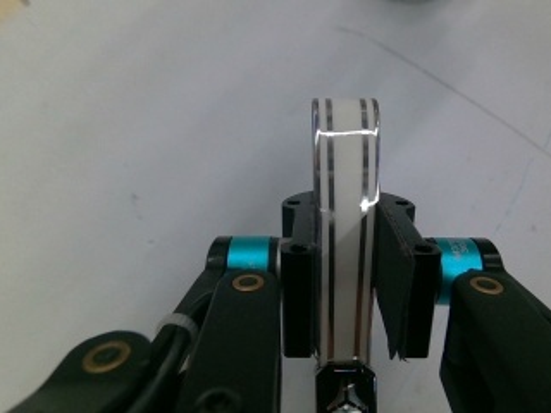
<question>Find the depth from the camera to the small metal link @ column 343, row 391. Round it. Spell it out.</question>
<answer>three inches</answer>
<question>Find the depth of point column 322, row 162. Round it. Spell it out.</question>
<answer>three inches</answer>
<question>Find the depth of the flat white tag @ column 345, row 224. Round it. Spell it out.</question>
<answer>three inches</answer>
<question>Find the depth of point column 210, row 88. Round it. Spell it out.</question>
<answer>six inches</answer>
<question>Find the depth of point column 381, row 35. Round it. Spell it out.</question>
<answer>six inches</answer>
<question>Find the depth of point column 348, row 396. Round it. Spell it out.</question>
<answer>three inches</answer>
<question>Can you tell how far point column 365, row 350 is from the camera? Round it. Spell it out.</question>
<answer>three inches</answer>
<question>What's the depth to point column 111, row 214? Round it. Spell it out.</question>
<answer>six inches</answer>
